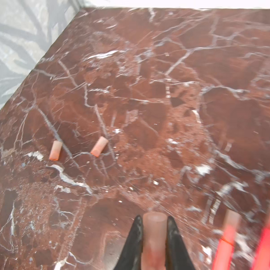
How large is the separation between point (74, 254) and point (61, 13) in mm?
691

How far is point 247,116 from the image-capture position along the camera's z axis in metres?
0.23

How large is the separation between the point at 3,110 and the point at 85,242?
420mm

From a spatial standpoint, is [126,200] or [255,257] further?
[126,200]

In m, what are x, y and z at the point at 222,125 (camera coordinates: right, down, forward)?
(0.149, -0.015, 0.242)

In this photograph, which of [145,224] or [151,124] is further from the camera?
[151,124]

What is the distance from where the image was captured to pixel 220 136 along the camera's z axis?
23.7 centimetres

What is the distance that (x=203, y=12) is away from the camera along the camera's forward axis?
14.38 inches

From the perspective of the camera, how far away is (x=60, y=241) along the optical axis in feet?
0.86

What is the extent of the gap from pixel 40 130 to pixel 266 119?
18.06 inches

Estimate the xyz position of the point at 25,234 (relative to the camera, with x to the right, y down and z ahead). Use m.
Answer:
(-0.188, 0.164, 0.288)

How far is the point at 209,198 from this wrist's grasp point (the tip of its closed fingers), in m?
0.16

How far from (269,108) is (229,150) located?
95 mm

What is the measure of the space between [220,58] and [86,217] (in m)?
0.38

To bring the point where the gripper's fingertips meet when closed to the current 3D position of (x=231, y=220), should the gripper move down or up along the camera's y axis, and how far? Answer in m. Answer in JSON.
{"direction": "down", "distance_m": 0.053}

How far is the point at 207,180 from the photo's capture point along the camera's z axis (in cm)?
21.9

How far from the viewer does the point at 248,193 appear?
0.19 m

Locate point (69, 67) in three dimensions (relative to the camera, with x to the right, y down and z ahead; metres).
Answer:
(-0.177, -0.176, 0.448)

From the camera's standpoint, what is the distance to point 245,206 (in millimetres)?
190

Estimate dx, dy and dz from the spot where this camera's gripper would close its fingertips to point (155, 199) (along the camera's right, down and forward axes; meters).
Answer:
(0.023, 0.044, 0.141)

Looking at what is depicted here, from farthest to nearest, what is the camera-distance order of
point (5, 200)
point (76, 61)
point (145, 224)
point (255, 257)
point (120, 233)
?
point (76, 61) → point (5, 200) → point (120, 233) → point (255, 257) → point (145, 224)

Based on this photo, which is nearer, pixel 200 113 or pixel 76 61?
pixel 200 113

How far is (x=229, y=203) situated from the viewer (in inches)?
7.79

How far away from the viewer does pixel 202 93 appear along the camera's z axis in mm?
278

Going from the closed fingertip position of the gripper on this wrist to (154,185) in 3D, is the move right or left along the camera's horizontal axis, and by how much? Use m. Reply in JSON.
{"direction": "right", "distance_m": 0.023}

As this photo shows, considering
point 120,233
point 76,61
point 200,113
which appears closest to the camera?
point 120,233

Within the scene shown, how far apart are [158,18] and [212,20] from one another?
0.14 m
